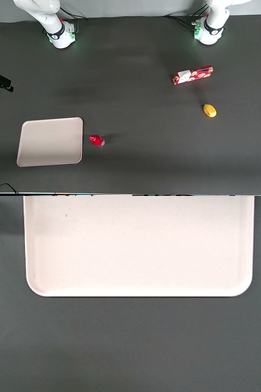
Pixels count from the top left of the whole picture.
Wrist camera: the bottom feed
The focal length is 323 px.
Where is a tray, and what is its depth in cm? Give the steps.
Pixel: (138, 214)
Endpoints: (23, 213), (253, 213)
Apparent span = 253 − 23 = 230 px
True span ≈ 38.3 cm
Distance from the camera = focal length × true span / apparent span = 323 × 38.3 / 230 = 53.8 cm
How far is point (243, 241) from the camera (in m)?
0.530
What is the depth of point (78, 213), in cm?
54.0
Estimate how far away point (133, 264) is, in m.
0.543
